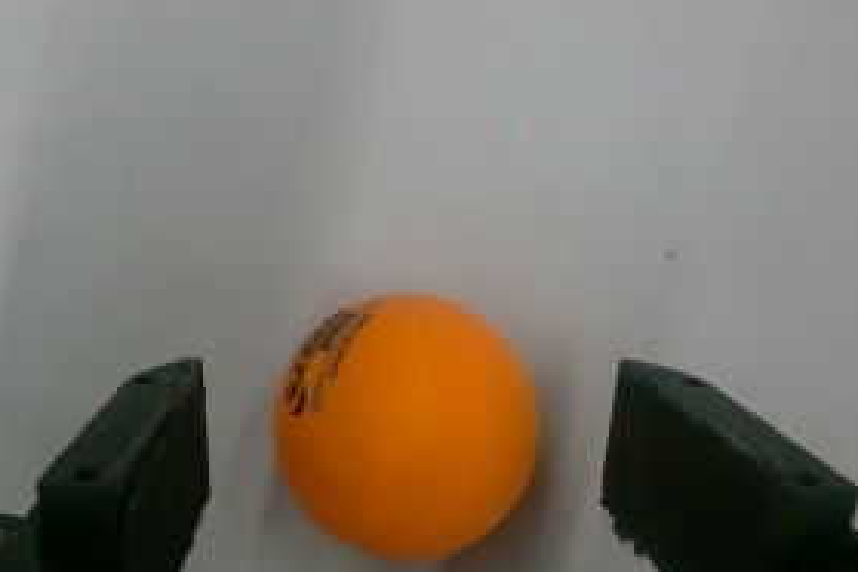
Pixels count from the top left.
Q1. Confirm or deny: the ball is wider than 3 in. Yes or no?
A1. no

Q2. What's the camera depth reading for the ball? A rough figure will do.
A2. 4 in, roughly.

